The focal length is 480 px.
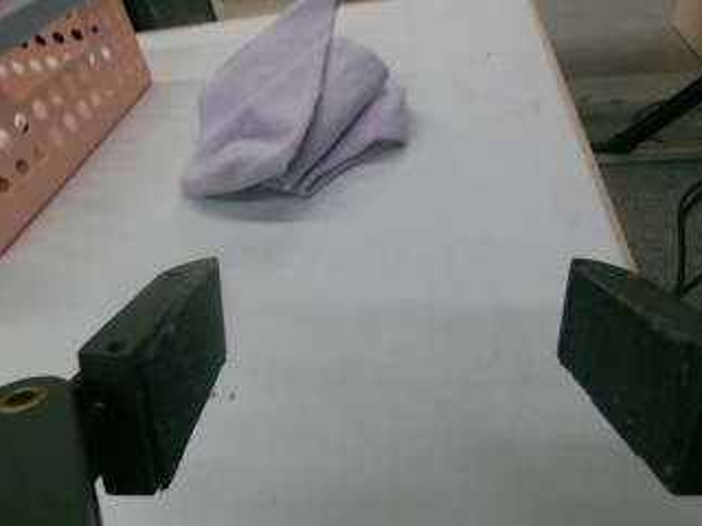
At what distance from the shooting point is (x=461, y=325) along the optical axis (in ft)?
0.499

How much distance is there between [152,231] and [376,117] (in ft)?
0.377

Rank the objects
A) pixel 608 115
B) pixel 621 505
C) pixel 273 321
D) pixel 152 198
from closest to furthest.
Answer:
pixel 621 505 → pixel 273 321 → pixel 152 198 → pixel 608 115

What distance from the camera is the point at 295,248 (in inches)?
7.54

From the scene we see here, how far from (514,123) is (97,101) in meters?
0.240

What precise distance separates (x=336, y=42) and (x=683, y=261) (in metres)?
1.031

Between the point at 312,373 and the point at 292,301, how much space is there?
0.105ft

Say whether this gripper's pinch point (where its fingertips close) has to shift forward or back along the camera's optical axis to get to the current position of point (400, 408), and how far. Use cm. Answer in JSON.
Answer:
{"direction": "forward", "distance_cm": 2.3}

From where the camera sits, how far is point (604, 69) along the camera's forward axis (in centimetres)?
158.3

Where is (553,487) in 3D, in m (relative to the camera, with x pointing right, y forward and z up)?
(0.049, 0.114, -0.054)

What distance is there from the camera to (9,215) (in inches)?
8.85

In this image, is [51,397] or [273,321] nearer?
[51,397]

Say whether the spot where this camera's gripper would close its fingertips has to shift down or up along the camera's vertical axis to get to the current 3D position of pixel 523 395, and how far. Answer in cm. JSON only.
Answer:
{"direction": "down", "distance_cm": 3.0}

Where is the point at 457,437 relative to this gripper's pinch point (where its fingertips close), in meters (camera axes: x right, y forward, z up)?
(0.019, 0.015, -0.040)

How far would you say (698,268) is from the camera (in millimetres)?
967

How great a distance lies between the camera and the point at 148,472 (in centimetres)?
6.9

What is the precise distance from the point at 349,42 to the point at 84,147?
16.5 cm

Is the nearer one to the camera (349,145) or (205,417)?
(205,417)

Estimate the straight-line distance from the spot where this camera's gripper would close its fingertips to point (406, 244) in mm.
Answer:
72

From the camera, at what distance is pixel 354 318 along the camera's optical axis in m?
0.161

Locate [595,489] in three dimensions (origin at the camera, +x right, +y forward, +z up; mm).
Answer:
(58, 112, -54)

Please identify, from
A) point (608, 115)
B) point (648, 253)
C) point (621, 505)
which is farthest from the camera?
point (608, 115)

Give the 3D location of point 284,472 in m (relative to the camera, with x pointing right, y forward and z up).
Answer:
(-0.018, 0.128, -0.056)

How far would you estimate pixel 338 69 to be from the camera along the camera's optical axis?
22.1cm

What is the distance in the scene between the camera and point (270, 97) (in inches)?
8.56

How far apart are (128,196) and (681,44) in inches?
77.08

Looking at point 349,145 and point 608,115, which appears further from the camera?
point 608,115
